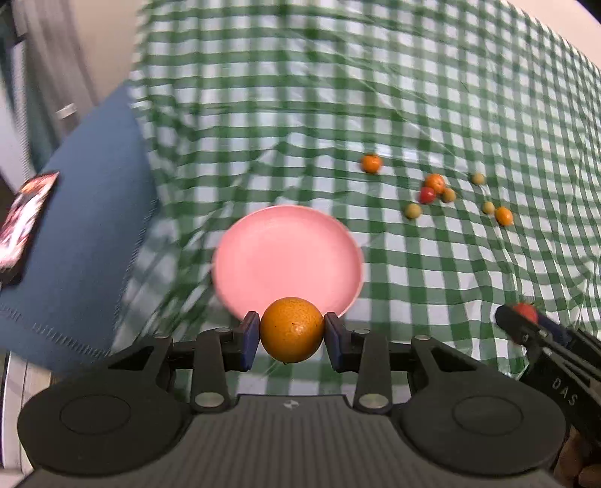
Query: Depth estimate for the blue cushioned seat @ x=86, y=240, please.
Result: 10.1 in
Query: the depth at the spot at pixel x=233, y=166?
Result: 19.4 in
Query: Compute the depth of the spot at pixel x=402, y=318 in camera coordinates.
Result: 13.6 in
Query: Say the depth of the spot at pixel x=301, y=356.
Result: 4.9 in
